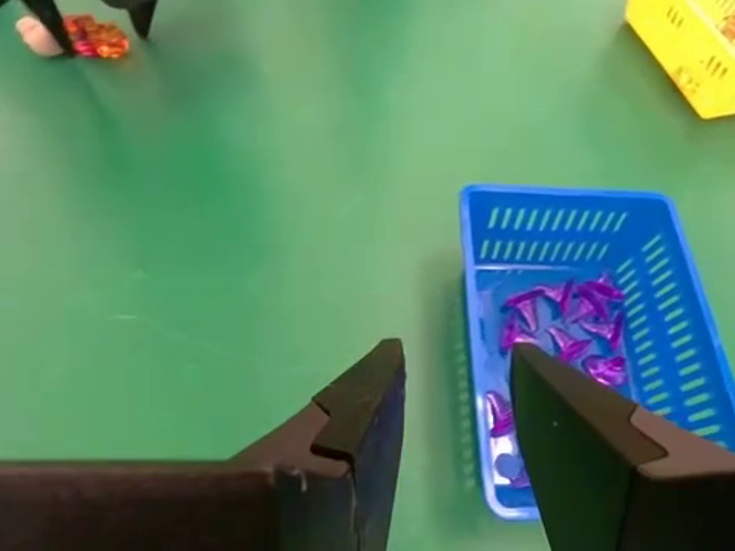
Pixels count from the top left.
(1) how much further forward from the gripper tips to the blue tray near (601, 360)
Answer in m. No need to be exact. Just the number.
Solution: 0.14
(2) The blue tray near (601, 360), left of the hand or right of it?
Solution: right
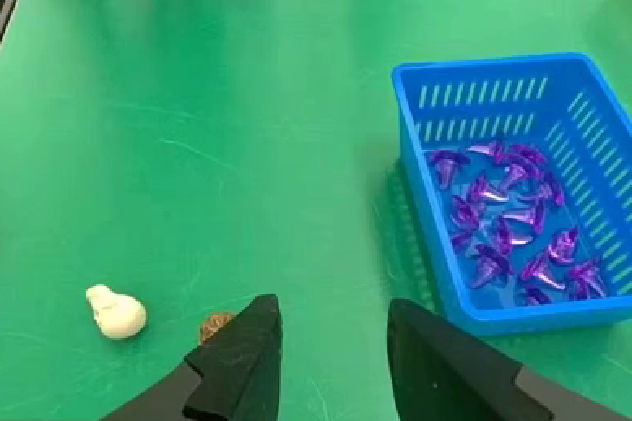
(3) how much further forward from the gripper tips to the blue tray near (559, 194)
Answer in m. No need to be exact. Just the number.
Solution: 0.20
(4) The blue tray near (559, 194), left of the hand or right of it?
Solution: right
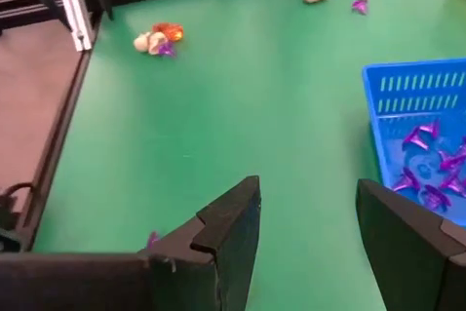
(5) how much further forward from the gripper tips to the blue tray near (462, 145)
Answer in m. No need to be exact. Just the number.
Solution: 0.16
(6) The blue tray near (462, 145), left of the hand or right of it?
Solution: right
